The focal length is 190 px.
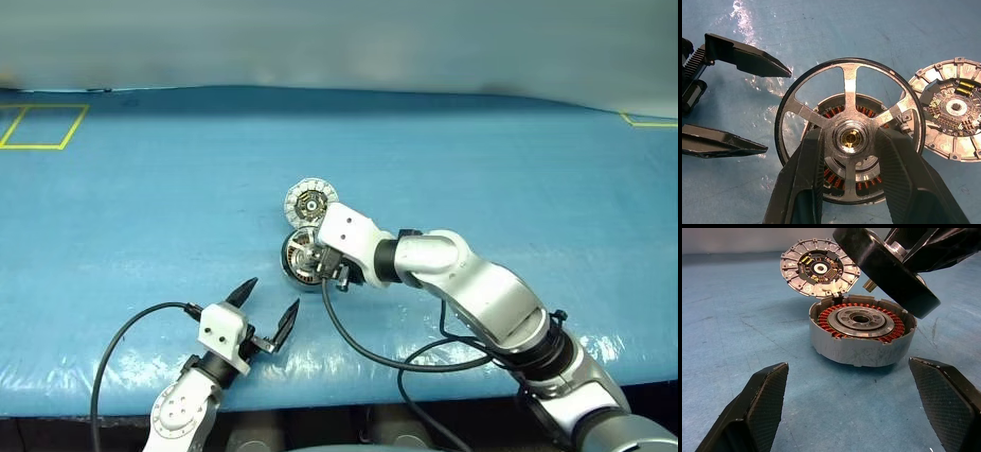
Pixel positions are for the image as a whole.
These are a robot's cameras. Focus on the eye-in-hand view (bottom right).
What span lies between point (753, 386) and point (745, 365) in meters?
0.089

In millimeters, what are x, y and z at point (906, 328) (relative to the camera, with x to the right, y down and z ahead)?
(67, -11, 167)

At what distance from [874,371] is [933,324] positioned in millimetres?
121

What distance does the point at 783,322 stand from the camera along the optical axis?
0.692ft

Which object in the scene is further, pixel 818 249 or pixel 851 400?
pixel 818 249

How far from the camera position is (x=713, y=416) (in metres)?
0.115

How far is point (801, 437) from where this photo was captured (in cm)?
10.8

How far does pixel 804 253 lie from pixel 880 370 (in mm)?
156

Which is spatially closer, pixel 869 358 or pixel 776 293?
pixel 869 358

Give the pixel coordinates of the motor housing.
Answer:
(861, 336)

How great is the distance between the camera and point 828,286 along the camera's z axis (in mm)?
203

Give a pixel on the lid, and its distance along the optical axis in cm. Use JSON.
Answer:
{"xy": [820, 269], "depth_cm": 21.2}

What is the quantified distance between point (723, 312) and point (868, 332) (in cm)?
17.8

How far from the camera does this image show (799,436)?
0.108 metres

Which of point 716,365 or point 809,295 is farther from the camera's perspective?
point 809,295

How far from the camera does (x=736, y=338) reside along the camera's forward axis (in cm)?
18.3

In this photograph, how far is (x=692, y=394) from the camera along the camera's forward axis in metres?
0.127

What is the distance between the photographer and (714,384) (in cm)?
13.6

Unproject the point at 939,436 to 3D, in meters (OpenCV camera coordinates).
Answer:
(0.046, 0.040, 0.077)
